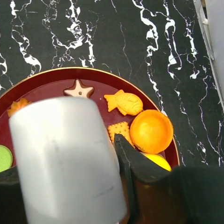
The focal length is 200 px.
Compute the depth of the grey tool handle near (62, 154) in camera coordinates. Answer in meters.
0.079 meters.

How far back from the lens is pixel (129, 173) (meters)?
0.079 meters.

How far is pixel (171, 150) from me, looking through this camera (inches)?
12.1 inches.

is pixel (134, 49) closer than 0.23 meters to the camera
No.

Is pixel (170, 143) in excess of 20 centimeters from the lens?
Yes.

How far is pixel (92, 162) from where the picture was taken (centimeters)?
8.3 centimeters.

